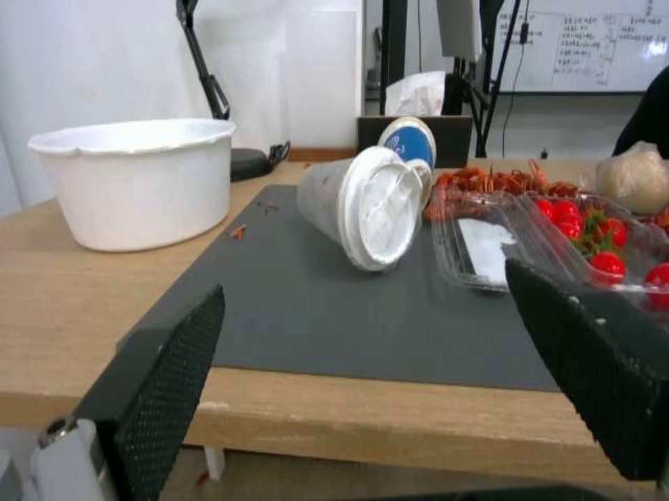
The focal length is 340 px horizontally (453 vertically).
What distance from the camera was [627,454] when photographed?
72 millimetres

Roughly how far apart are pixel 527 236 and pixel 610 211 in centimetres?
11.8

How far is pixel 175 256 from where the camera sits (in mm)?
385

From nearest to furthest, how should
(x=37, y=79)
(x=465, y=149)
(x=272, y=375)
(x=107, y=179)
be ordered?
(x=272, y=375)
(x=107, y=179)
(x=465, y=149)
(x=37, y=79)

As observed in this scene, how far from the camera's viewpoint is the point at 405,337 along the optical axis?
0.252m

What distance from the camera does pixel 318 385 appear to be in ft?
0.714

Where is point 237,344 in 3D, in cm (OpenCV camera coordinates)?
(-7.1, 5.1, 25.2)

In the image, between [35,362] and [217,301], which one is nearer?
[217,301]

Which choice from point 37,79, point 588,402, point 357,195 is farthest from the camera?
point 37,79

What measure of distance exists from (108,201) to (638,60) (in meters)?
3.141

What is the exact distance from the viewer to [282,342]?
253 mm

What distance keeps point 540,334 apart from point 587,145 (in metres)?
3.245

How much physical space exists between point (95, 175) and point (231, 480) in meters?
0.936

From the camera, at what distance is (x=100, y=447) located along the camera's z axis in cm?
6.4

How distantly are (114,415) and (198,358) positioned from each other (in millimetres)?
31

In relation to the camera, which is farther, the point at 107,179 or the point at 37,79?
the point at 37,79

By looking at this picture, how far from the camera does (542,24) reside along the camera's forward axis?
225.3cm

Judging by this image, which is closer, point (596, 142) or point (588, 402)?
point (588, 402)

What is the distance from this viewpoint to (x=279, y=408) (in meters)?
0.204

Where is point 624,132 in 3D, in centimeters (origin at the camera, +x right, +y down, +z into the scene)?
(143.0, -44.5, 164.0)

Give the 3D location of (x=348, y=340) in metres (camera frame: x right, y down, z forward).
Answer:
(0.011, 0.049, 0.252)

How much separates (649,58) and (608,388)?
317.5 centimetres

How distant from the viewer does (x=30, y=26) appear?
79.6 centimetres
